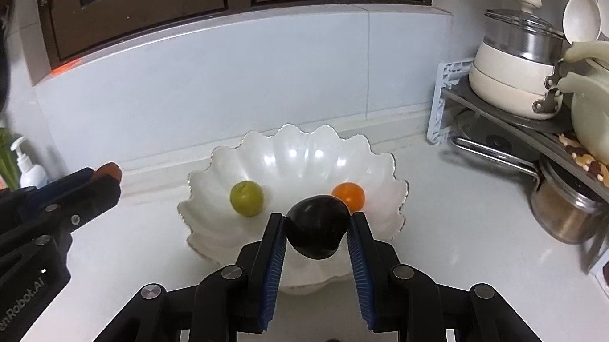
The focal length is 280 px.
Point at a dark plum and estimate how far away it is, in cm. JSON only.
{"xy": [317, 232], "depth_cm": 10.9}
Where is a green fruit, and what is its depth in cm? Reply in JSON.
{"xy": [246, 192], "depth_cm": 35.0}
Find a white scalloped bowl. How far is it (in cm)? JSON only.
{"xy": [313, 148], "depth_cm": 44.0}
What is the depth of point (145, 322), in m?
0.048
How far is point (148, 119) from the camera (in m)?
0.379
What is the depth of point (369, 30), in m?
0.415
